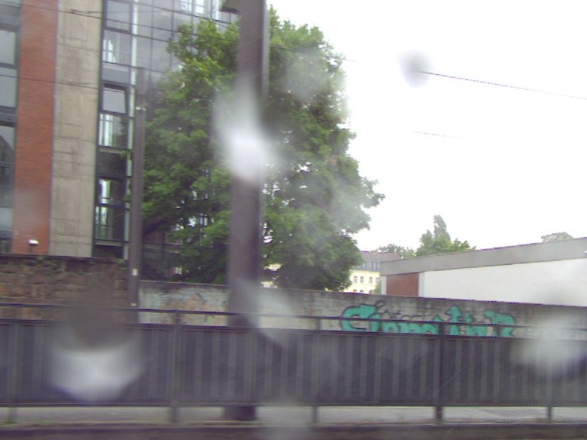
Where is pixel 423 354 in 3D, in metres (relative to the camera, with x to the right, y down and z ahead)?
(1.34, 1.35, 7.22)

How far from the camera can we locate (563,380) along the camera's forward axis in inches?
312

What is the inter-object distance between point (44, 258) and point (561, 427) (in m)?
11.0

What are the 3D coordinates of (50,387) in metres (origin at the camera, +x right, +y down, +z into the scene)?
(-2.25, 1.48, 6.14)

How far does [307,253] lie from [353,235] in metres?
2.16

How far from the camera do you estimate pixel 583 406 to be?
7.80 m

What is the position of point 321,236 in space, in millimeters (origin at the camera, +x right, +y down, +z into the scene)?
(880, 541, 23164)

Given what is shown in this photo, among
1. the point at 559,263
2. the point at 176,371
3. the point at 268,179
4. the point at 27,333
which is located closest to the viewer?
the point at 27,333

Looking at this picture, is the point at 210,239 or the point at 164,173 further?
the point at 210,239

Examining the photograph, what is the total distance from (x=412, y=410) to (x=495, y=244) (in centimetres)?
2760

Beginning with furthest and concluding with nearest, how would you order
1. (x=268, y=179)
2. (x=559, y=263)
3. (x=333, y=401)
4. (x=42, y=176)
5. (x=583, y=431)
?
(x=559, y=263) > (x=268, y=179) > (x=42, y=176) > (x=583, y=431) > (x=333, y=401)

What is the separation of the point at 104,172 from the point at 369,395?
2714cm

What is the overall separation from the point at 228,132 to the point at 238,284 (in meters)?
1.44

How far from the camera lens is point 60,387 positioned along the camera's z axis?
20.6ft

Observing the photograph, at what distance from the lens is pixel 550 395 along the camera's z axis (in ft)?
27.4

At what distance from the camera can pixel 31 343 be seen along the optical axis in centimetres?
579

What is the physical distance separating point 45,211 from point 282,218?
786 centimetres

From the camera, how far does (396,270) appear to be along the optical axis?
39914mm

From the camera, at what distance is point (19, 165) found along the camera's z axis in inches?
869

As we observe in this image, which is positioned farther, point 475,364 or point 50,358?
point 475,364

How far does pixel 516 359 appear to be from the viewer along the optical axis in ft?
25.3

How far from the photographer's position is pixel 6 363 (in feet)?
18.6

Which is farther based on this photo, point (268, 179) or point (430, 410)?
point (268, 179)
